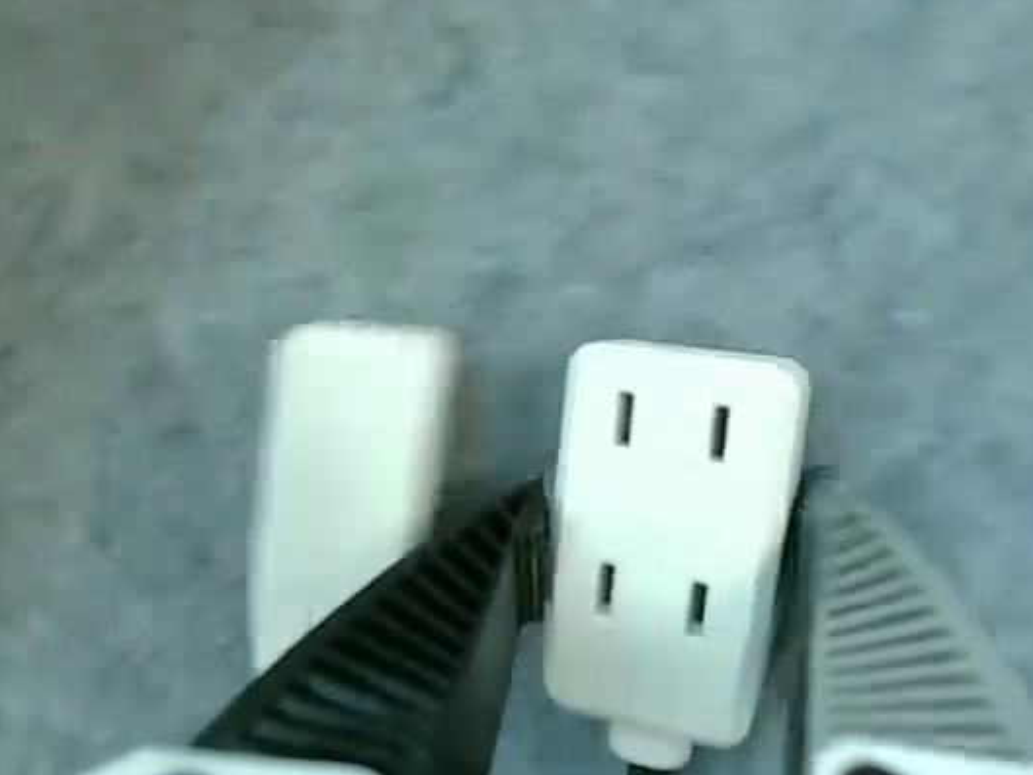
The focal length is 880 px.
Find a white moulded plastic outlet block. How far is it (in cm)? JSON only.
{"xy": [682, 440], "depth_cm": 11.1}
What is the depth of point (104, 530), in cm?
15.4
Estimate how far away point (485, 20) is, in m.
0.132
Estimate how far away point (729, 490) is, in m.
0.110
